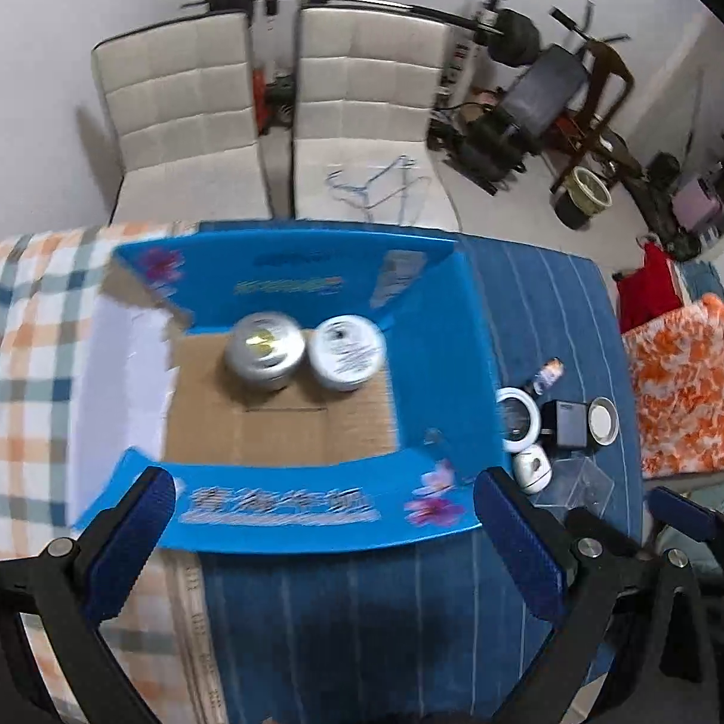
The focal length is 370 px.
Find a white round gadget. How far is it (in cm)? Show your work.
Pixel: (348, 347)
Endpoints: (313, 367), (382, 335)
Size in the image = √((382 - 313)² + (367 - 335)²) = 76 px
Physical size ≈ 7.4 cm
Distance = focal length × physical size / size in the image = 370 × 7.4 / 76 = 36.0 cm
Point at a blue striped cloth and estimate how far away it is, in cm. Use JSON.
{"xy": [421, 628], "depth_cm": 30.4}
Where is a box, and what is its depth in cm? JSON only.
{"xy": [298, 468], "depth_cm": 34.3}
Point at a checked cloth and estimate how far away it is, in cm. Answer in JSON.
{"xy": [36, 293], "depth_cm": 38.3}
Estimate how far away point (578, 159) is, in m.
1.358
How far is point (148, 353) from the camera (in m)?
0.346
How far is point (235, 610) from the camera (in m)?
0.300
